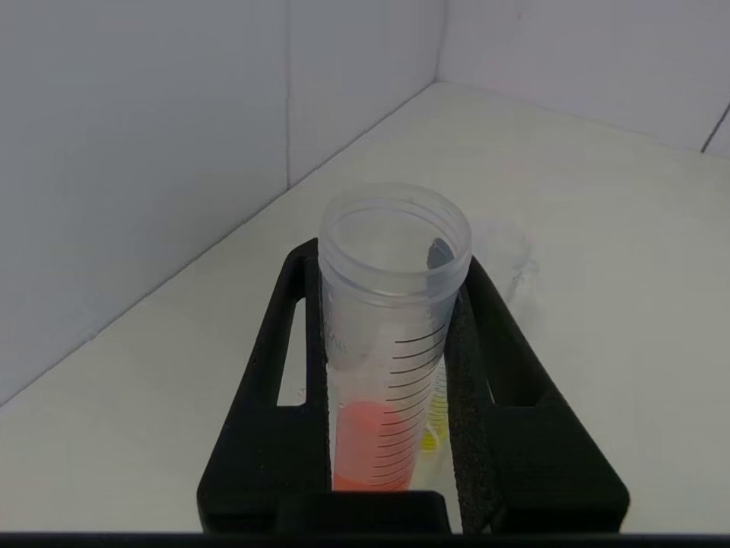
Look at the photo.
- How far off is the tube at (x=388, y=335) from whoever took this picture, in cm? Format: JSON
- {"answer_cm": 10.6}
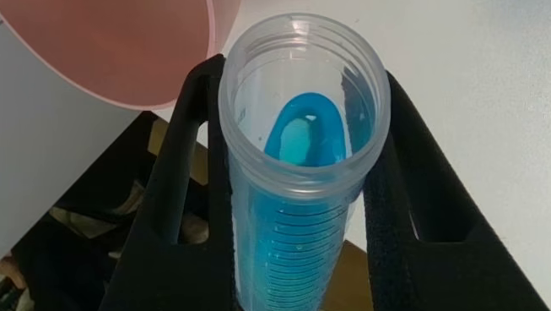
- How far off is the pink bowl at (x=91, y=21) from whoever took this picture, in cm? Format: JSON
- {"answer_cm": 29.3}
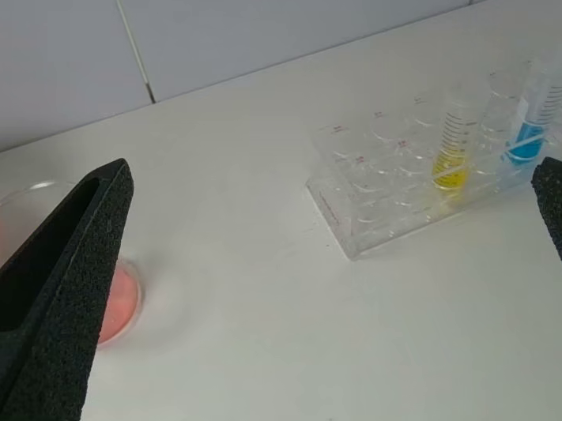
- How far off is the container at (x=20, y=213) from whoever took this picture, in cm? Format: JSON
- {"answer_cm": 35.2}
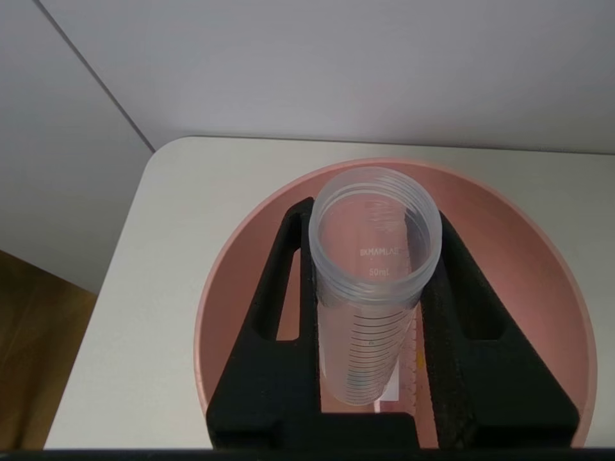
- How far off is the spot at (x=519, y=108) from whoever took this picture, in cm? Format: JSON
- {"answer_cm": 23.4}
